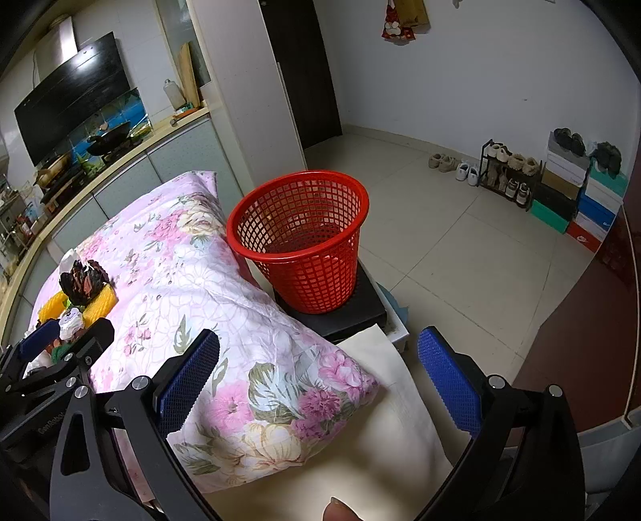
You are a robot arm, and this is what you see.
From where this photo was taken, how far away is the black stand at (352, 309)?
about 423 mm
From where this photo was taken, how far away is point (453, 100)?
about 1251 mm
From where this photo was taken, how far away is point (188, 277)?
about 257 mm
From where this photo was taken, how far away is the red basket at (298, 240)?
about 477 mm
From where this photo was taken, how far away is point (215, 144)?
about 1139 mm
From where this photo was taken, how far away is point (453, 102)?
about 1263 mm
